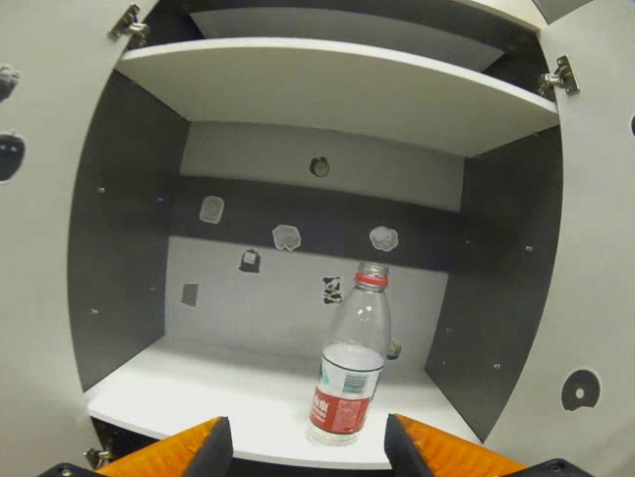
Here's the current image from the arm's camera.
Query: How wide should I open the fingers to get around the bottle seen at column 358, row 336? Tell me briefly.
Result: Close to 6.0 centimeters.
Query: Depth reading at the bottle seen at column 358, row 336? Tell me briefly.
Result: About 27.5 centimeters.
